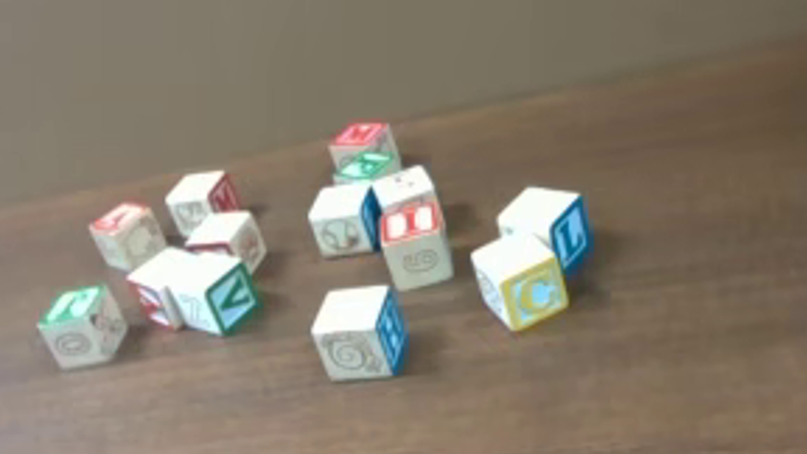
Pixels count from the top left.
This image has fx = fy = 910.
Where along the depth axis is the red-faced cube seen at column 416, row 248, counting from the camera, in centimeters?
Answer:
44.8 centimeters.
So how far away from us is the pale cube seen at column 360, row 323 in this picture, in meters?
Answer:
0.393 meters.
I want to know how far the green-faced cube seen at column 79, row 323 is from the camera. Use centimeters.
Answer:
47.0 centimeters.
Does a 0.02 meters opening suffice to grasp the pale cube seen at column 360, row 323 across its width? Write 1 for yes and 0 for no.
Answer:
0
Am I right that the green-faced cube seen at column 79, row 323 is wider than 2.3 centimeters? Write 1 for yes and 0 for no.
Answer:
1
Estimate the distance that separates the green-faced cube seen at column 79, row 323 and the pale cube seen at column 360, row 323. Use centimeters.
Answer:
17.0 centimeters.
